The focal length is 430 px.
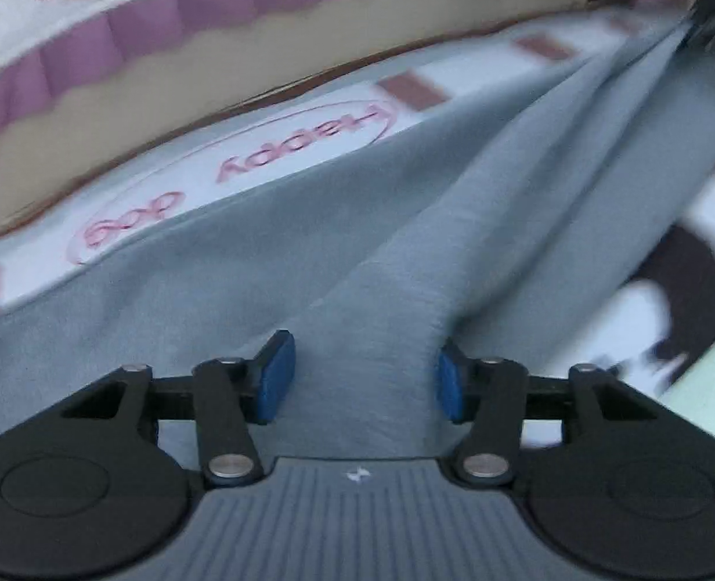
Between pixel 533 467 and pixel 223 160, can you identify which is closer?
pixel 533 467

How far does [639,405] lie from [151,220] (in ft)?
1.071

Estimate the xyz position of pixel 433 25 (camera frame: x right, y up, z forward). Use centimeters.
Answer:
(8.0, 27.4, 39.2)

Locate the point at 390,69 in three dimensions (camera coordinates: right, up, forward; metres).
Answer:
(0.034, 0.223, 0.403)

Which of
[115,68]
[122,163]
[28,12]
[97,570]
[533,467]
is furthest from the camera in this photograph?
[122,163]

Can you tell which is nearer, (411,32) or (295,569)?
(295,569)

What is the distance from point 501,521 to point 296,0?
383 millimetres

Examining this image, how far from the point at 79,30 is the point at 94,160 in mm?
120

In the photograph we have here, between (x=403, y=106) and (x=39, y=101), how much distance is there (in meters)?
0.318

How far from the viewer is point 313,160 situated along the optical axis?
32.8cm

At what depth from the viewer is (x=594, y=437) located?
0.224ft

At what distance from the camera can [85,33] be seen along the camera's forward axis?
0.240 m

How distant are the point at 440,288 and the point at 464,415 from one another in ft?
0.235

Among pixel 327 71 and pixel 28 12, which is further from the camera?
pixel 327 71

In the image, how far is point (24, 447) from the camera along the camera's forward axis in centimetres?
5.8

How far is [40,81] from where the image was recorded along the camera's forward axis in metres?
0.245

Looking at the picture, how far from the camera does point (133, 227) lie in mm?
305

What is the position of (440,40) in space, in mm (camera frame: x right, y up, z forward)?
(91, 268, 410)

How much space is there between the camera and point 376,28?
14.40 inches

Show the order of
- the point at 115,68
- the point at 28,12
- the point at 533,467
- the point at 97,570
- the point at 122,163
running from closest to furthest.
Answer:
1. the point at 97,570
2. the point at 533,467
3. the point at 28,12
4. the point at 115,68
5. the point at 122,163

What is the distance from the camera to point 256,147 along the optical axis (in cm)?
34.7

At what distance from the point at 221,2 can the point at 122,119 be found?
129 millimetres

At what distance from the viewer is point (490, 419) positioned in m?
0.080
